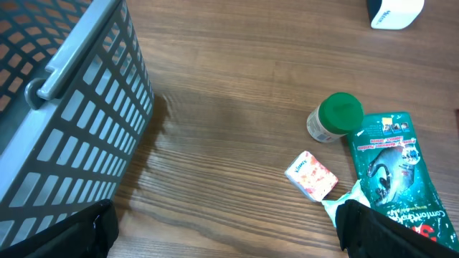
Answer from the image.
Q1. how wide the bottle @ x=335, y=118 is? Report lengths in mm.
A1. I'd put it at 65 millimeters.

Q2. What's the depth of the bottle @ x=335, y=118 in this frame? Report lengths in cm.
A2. Roughly 36.7 centimeters from the viewpoint.

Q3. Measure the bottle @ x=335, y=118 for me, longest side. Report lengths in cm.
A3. 9.8 centimeters end to end.

